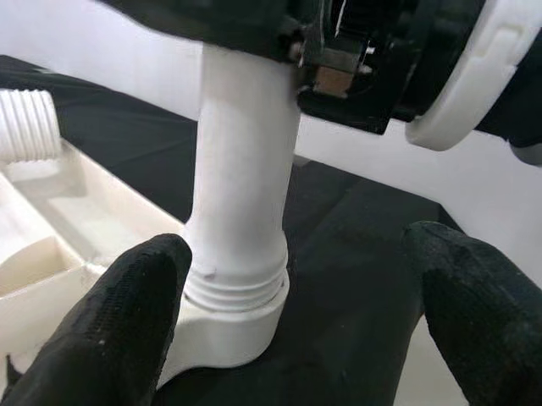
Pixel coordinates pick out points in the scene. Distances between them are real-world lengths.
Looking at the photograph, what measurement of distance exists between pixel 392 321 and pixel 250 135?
17.0 cm

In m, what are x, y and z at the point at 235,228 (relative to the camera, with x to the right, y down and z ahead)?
(-0.016, 0.010, 0.141)

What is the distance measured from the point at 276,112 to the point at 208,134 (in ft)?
0.088

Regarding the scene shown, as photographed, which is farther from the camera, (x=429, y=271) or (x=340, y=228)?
(x=340, y=228)

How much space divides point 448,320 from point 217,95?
3.69 inches

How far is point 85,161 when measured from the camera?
279mm

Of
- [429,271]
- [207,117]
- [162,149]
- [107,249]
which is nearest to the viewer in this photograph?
[429,271]

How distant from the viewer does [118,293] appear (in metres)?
0.067

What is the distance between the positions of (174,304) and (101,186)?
0.218 metres

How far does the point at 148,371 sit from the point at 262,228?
0.082 m

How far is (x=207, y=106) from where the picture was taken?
4.80 inches

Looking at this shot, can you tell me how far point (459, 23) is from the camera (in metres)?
0.077

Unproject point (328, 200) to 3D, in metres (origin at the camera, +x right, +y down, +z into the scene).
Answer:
(0.055, -0.004, 0.364)

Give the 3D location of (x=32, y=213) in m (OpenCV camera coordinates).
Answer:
(-0.152, 0.006, 0.214)

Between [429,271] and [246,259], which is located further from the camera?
[246,259]

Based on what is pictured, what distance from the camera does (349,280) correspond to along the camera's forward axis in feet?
0.841

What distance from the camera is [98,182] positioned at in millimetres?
271

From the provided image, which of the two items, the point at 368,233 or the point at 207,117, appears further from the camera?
the point at 368,233

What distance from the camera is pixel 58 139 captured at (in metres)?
0.297

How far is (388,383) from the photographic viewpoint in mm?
190

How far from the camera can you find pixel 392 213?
0.354 m

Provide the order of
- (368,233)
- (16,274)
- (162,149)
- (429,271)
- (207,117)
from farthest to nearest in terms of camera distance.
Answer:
(162,149), (368,233), (16,274), (207,117), (429,271)

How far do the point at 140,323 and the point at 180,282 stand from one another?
25 millimetres
